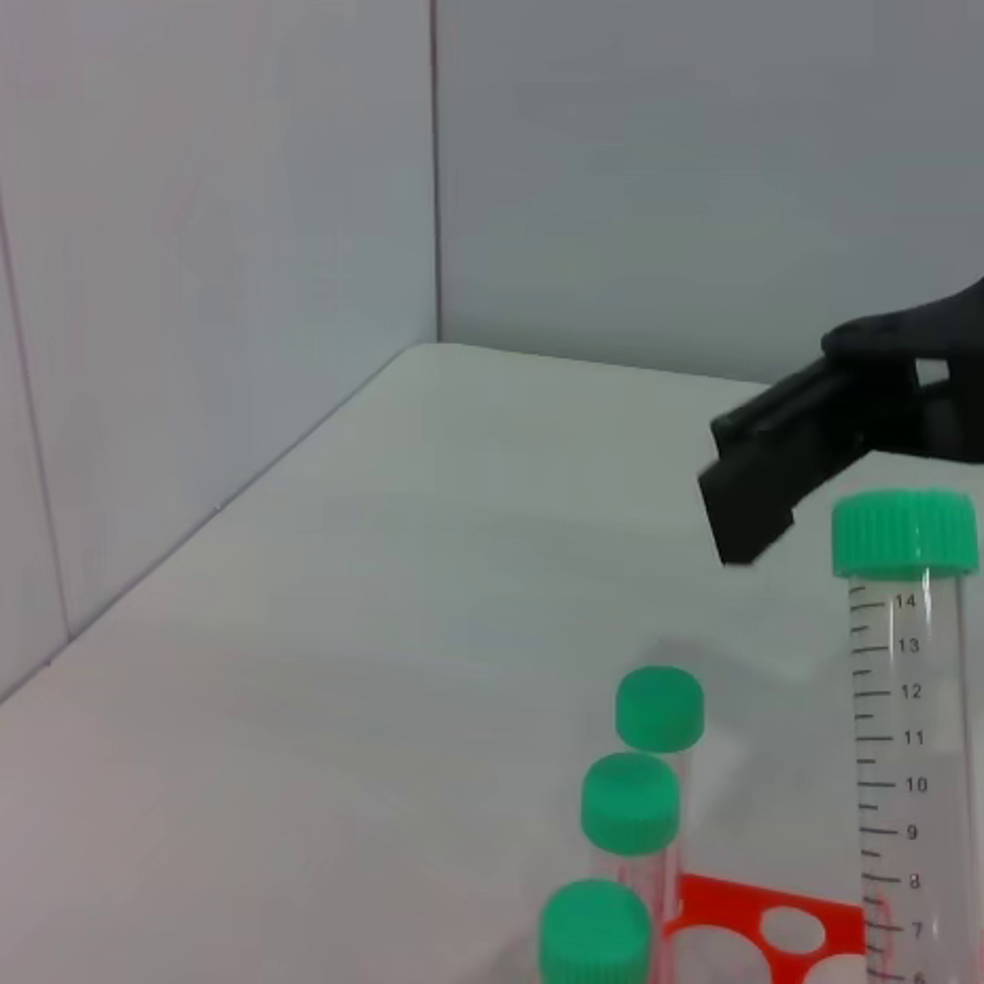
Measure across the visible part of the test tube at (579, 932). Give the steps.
True size ≈ 2.0 cm
Edge pixels: (539, 932), (649, 932)
Size in pixels = 649 - 539 = 110 px
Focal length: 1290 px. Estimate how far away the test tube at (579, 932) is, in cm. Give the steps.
Depth = focal length × true size / size in pixels = 1290 × 2.0 / 110 = 23.5 cm
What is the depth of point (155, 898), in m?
0.390
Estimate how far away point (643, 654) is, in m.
0.519
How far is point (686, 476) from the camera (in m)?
0.665
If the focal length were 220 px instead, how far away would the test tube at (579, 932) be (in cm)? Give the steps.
Depth = focal length × true size / size in pixels = 220 × 2.0 / 110 = 4.0 cm
